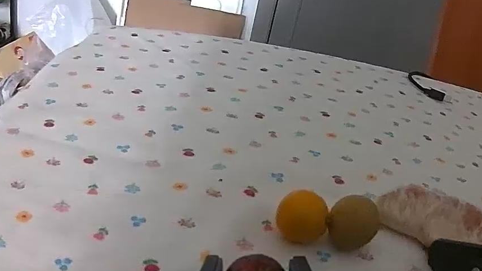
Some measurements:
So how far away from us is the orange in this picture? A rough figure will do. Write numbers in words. nineteen centimetres
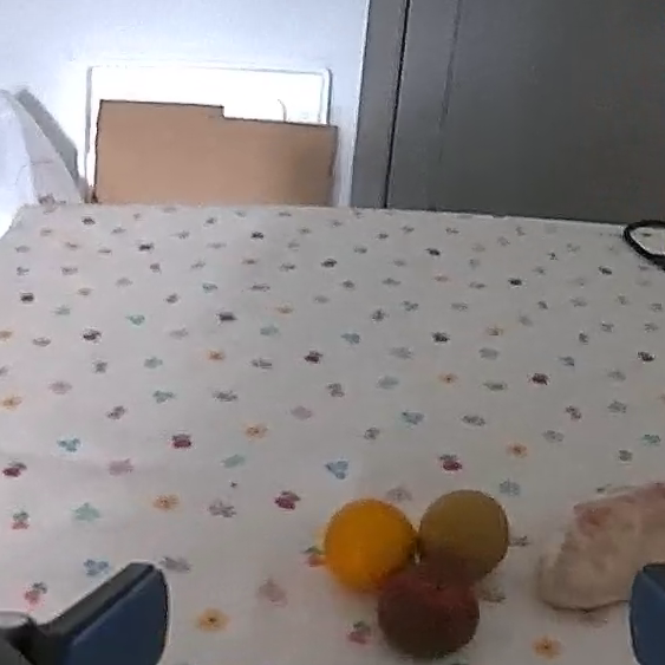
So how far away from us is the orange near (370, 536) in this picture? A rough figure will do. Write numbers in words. twenty-three centimetres
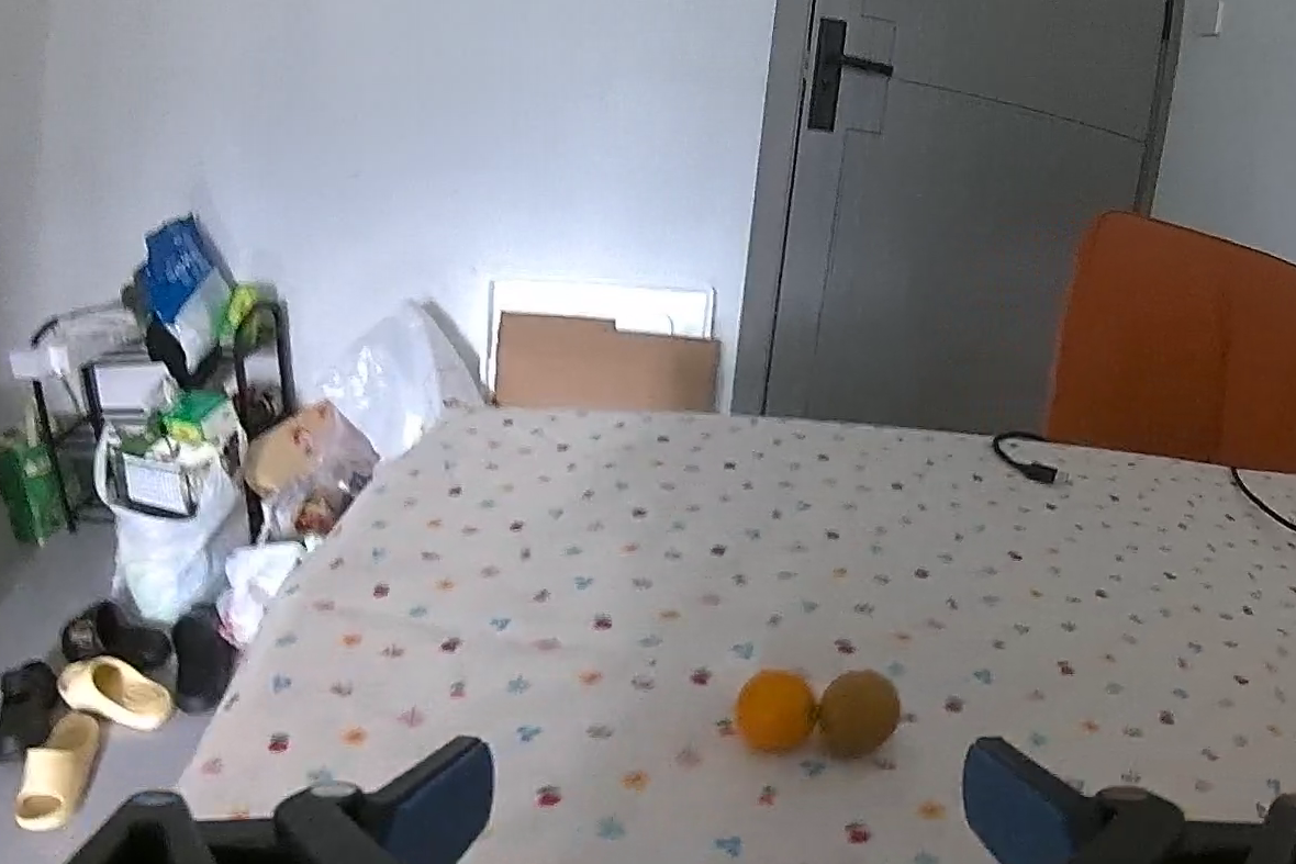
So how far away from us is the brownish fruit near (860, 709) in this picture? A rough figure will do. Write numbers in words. twenty-four centimetres
